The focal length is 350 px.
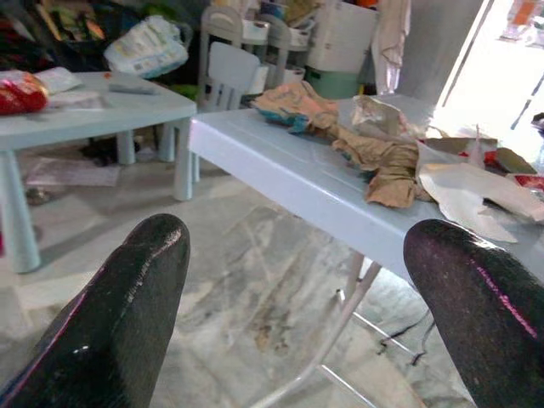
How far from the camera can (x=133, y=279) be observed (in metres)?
0.068

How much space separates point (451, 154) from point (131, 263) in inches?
18.10

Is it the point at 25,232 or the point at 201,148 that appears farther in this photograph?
the point at 25,232

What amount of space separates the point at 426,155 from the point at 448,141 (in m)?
0.112

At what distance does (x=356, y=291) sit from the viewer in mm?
780

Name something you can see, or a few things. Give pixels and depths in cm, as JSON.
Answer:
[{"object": "brown paper", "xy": [382, 161], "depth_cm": 37.4}]

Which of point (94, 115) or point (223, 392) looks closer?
point (223, 392)

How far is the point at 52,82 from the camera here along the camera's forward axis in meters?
1.195

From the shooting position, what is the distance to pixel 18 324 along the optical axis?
36.41 inches

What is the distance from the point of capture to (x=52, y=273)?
1.083m

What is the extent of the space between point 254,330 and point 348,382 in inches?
12.00

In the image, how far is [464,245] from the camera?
80 mm

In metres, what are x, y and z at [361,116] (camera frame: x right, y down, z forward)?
(0.126, -0.124, 0.496)

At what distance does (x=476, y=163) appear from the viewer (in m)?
0.432

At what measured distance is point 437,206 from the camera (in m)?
0.348

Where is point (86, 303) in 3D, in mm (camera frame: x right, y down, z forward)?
(-34, 18, 62)

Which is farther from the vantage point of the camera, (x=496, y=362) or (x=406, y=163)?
(x=406, y=163)

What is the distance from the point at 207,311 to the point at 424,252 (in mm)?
1057
